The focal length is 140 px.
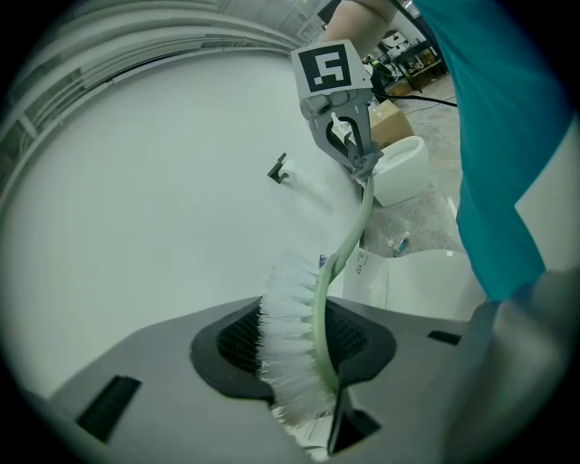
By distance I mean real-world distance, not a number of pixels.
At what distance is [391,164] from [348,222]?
2.072ft

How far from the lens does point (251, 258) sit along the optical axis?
64.8 centimetres

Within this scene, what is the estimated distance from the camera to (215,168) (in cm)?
64.5

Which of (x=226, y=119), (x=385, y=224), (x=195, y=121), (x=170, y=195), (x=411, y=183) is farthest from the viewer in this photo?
(x=385, y=224)

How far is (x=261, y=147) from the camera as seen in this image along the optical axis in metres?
0.852

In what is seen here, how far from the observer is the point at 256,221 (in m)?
0.709

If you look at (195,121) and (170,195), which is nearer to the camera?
(170,195)

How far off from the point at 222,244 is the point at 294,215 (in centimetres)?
45.9

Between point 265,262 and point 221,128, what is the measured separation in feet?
2.915

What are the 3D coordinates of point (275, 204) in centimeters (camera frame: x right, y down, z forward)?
(-9.0, -15.8, 80.0)

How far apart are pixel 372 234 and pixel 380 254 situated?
0.803ft

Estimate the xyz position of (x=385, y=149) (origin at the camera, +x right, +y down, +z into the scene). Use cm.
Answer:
(92.5, -79.6, 105.4)

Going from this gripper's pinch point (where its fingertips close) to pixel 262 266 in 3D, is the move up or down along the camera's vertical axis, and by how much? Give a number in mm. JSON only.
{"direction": "down", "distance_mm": 127}

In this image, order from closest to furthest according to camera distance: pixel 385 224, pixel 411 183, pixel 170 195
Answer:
pixel 170 195, pixel 411 183, pixel 385 224

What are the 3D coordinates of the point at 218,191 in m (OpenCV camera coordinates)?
(-0.360, -0.199, 0.633)

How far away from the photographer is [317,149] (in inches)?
48.41

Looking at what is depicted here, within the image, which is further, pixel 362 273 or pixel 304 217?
pixel 304 217

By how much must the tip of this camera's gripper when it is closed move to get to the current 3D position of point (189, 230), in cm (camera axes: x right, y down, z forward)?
(-44.5, -5.5, 41.1)

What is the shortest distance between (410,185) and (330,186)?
743 millimetres

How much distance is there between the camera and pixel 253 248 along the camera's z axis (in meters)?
0.666

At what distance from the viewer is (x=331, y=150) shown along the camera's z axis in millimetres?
203

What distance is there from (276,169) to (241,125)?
46.2cm

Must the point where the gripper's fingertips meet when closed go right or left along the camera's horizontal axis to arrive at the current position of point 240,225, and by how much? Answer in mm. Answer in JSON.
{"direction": "left", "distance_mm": 255}

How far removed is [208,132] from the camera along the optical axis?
2.155ft

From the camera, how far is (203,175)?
0.602 metres

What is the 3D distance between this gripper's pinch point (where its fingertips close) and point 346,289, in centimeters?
52.3

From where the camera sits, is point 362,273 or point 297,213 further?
point 297,213
